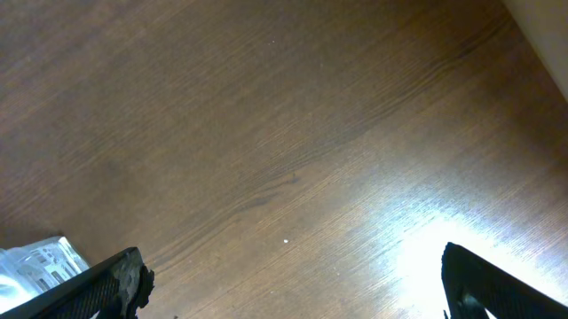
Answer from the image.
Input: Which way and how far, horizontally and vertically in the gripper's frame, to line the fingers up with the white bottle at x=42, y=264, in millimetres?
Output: It's 277 millimetres to the left and 177 millimetres down in the gripper's frame.
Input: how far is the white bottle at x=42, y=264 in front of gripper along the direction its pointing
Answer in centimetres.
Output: I'd say 17.4 centimetres.
